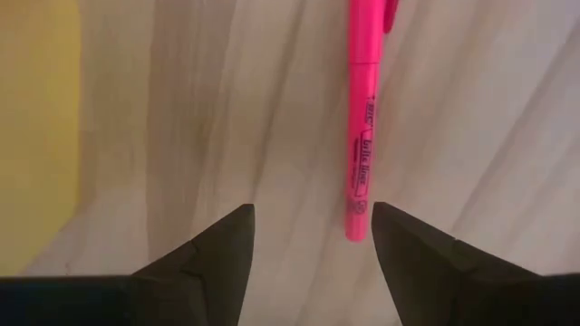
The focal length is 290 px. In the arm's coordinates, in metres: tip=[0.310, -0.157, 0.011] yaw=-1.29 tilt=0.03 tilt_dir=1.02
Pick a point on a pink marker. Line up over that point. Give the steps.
Pink marker: pixel (363, 136)
Where the gripper would land: (312, 189)
Gap right in the image ≈ 0.018 m
Gap up in the image ≈ 0.027 m
Image right, in the arm's axes = (cos(yaw), sin(yaw)) = (cos(-1.29), sin(-1.29)) = (0.277, -0.961)
Image up, in the arm's axes = (-sin(yaw), cos(yaw)) = (0.961, 0.277)
Move = gap right × image right + gap up × image up = 0.018 × (0.277, -0.961) + 0.027 × (0.961, 0.277) = (0.031, -0.010) m
Goal = tip + move = (0.310, -0.157) + (0.031, -0.010) = (0.341, -0.167) m
Distance to move = √(0.031² + (-0.010)²) = 0.033 m
Lined up already (within 0.02 m)? 0.033 ≥ 0.02, so no
